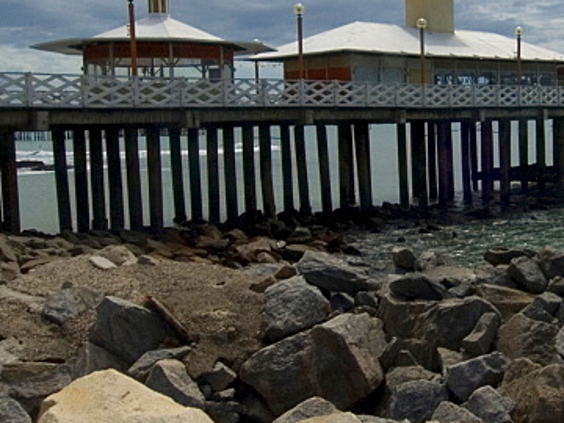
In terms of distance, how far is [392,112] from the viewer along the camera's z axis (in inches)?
1221

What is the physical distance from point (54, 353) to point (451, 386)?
3.61m

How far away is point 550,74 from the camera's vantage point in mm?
44674

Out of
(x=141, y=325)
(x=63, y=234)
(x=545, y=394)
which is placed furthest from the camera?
(x=63, y=234)

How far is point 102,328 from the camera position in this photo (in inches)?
349

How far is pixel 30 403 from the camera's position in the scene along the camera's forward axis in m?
8.00

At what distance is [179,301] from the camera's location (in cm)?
975

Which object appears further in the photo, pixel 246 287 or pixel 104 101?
pixel 104 101

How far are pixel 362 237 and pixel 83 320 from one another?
17355 millimetres

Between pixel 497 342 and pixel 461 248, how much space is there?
1615 cm

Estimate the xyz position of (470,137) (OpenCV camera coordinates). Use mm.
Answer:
(7153, -2828, 34969)

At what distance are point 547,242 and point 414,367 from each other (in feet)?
59.7

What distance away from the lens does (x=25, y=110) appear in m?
23.8

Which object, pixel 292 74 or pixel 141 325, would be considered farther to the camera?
pixel 292 74

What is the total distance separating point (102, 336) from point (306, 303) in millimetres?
1855

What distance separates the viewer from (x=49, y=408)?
18.1 feet

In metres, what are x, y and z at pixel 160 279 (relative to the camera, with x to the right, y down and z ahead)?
(-1.31, 0.76, 11.05)

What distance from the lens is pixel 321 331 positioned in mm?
8285

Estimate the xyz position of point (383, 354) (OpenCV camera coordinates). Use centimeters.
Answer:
(97, 137, 897)

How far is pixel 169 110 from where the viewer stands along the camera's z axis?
1036 inches

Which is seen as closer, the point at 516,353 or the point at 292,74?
the point at 516,353

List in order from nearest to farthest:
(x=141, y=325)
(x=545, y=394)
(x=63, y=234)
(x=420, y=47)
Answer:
(x=545, y=394) < (x=141, y=325) < (x=63, y=234) < (x=420, y=47)

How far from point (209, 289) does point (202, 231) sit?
1483 cm
